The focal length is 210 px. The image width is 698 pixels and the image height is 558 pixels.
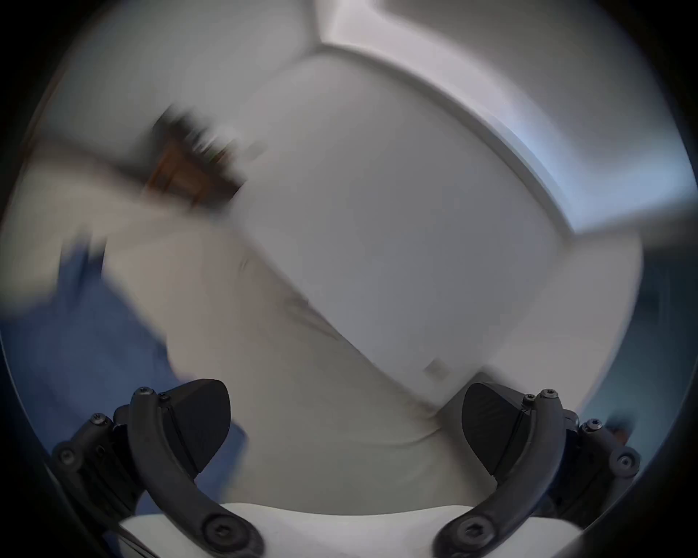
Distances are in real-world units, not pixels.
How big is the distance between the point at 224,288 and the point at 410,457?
984mm

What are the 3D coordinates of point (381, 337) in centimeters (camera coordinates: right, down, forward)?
(20.8, 37.6, 131.5)

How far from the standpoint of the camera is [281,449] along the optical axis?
355mm

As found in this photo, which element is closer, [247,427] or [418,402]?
[247,427]

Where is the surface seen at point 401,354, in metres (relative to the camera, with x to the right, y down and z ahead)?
(0.347, 0.499, 1.298)

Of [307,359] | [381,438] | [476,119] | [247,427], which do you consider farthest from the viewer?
[476,119]

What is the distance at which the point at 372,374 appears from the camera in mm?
1099

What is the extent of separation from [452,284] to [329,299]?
0.82 metres

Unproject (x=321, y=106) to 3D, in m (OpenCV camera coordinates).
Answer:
(-0.237, -1.494, 1.366)

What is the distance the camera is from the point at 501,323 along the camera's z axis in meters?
1.20

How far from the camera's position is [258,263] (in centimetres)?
128.1

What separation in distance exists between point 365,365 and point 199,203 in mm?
1529

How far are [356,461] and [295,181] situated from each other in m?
1.62

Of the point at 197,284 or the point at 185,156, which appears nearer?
the point at 197,284

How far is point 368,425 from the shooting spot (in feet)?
2.09

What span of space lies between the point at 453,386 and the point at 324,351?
3.302 feet

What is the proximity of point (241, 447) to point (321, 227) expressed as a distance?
1.28 metres

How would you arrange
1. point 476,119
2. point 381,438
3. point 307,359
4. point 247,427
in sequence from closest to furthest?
point 247,427 → point 381,438 → point 307,359 → point 476,119

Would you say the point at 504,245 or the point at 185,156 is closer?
the point at 185,156

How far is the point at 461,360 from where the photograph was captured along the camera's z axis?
4.072 feet

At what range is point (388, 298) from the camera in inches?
51.53

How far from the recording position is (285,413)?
1.525ft

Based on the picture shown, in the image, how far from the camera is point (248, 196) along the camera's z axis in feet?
4.74
